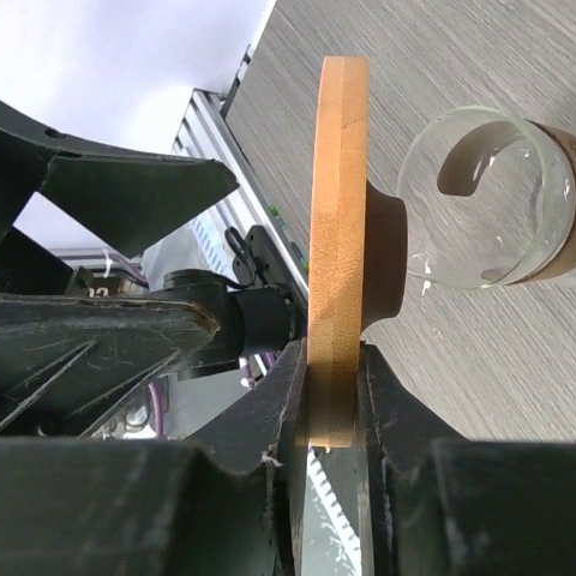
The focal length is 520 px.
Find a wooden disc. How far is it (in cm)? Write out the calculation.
Pixel: (342, 108)
Opposite edges: (329, 446), (344, 57)
Span in pixels = √((344 − 329)² + (446 − 57)²) = 389 px
Physical span ≈ 9.1 cm
Distance = focal length × physical span / span in pixels = 520 × 9.1 / 389 = 12.2 cm
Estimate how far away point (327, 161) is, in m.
0.115
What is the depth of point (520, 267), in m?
0.191
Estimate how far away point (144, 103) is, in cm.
60.2
